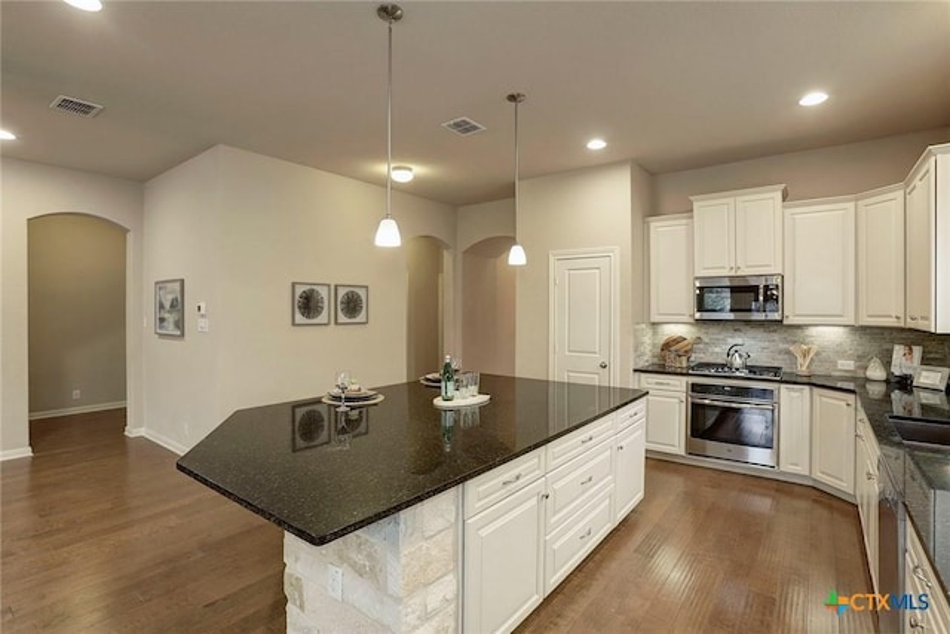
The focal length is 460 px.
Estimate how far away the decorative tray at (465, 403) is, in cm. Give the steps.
Edge pixels: (432, 403), (490, 401)
Real size ≈ 34.4 cm
Size in pixels = √((490 - 432)² + (403 - 401)²) = 58 px
Distance from the camera = focal length × real size / size in pixels = 460 × 34.4 / 58 = 272.8 cm
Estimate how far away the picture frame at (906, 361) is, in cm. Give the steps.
Edge pixels: (891, 360), (922, 360)
Real size ≈ 24.3 cm
Size in pixels = 922 - 891 = 31 px
Distance from the camera = focal length × real size / size in pixels = 460 × 24.3 / 31 = 360.6 cm
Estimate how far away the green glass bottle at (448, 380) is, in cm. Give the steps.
Edge pixels: (447, 354), (447, 401)
Real size ≈ 27.7 cm
Size in pixels = 401 - 354 = 47 px
Distance from the camera = focal length × real size / size in pixels = 460 × 27.7 / 47 = 271.1 cm
